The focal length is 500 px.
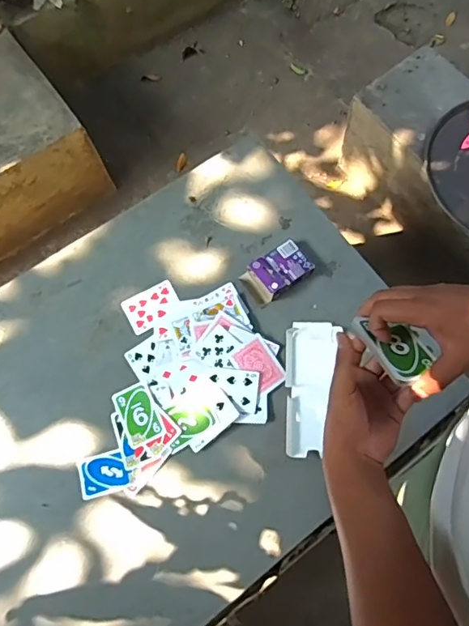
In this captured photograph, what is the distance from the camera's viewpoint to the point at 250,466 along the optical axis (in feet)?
2.54

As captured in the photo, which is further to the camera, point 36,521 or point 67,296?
point 67,296

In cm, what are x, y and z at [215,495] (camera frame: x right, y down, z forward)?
(-2.6, 26.5, 76.9)

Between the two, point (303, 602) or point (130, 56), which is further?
point (130, 56)

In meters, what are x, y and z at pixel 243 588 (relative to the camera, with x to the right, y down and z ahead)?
(0.015, 0.378, 0.732)

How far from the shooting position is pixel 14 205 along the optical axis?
1402 mm

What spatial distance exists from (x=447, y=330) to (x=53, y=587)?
643 mm

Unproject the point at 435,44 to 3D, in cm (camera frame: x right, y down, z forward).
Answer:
(79.8, -106.8, 185.8)

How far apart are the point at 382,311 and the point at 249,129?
142.2cm

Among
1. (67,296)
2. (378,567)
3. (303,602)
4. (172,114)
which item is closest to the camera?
(378,567)

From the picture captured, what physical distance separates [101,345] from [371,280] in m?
0.46

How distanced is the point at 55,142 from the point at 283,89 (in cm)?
84.7

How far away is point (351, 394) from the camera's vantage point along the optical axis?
494 mm

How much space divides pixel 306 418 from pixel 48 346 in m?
0.42

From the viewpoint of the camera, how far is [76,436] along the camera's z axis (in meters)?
0.80

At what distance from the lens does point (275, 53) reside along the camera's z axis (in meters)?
1.78

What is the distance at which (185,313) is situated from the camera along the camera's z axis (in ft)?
2.71

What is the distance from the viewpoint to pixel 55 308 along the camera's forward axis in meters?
0.85

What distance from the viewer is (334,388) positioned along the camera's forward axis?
19.44 inches

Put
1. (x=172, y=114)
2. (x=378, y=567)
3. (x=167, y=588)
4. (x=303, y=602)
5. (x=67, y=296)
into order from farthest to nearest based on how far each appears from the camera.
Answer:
1. (x=172, y=114)
2. (x=303, y=602)
3. (x=67, y=296)
4. (x=167, y=588)
5. (x=378, y=567)

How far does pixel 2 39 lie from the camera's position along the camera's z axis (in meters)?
1.38

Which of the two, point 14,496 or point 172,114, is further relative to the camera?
point 172,114

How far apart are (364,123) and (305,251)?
2.279 feet
